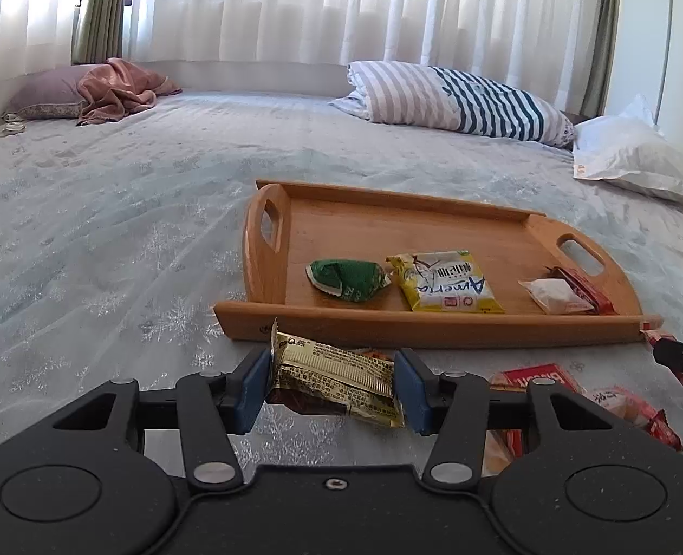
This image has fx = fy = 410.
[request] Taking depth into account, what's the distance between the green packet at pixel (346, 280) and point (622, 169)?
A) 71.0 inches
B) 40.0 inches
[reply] B
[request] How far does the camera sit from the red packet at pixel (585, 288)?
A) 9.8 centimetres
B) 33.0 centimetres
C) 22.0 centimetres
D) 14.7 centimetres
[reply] B
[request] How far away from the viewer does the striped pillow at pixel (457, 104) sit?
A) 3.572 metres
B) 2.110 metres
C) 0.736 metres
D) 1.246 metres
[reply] D
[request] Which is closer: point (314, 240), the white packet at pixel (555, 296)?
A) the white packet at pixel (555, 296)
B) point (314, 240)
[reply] A
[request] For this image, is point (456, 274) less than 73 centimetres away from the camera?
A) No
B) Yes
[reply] B
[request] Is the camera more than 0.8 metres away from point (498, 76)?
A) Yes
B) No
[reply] A
